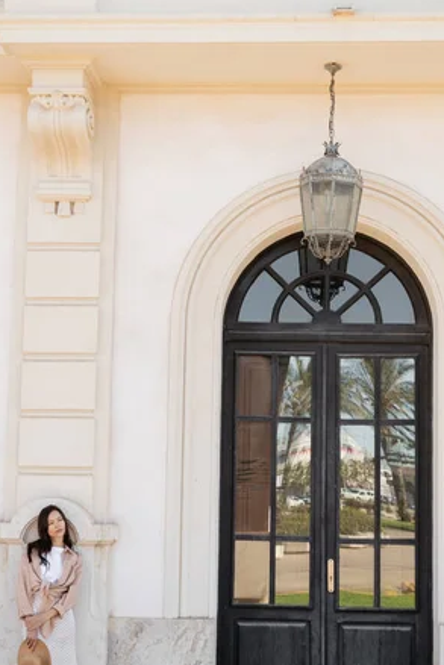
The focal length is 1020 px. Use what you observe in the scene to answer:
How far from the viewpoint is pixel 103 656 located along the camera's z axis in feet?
23.7

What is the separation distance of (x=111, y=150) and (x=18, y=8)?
1205 mm

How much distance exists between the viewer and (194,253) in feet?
25.3

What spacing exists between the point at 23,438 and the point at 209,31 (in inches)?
126

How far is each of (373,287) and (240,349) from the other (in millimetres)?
1158

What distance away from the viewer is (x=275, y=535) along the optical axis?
7744 mm

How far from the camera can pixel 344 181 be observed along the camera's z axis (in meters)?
6.99

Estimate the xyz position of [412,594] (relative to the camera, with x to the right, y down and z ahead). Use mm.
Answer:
(1440, 1977, 7642)

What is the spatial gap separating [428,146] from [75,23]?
274 cm

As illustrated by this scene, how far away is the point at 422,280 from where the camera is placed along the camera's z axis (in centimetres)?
784

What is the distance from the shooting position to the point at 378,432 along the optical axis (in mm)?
7840

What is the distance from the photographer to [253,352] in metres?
7.97

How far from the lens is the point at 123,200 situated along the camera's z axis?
783 cm

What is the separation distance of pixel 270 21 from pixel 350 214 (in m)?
1.45

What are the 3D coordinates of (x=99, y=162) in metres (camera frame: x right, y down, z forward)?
(-0.93, -1.29, 7.80)

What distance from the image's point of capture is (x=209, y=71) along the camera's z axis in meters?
7.63

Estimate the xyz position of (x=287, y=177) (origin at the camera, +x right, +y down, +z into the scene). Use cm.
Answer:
(49, -117, 778)

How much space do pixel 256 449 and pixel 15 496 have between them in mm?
1850
